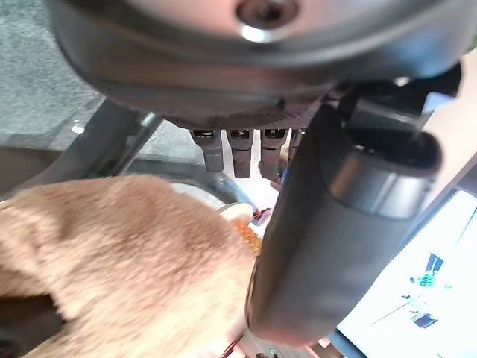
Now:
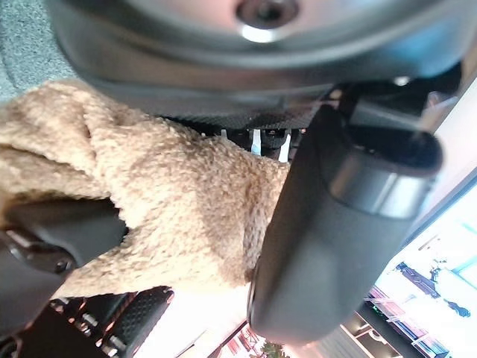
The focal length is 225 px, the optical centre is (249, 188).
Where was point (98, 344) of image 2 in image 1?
out of view
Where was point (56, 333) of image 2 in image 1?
out of view
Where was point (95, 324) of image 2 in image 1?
out of view
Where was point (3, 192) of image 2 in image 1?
out of view
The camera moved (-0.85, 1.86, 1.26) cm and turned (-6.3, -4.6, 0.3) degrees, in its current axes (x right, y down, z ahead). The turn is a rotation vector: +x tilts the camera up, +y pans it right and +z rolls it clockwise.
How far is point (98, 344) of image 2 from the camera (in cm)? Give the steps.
In image 1: out of view, so can't triangulate
Depth ≈ 12.9 cm
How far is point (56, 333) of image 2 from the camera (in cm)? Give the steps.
In image 1: out of view, so can't triangulate
Depth ≈ 11.5 cm
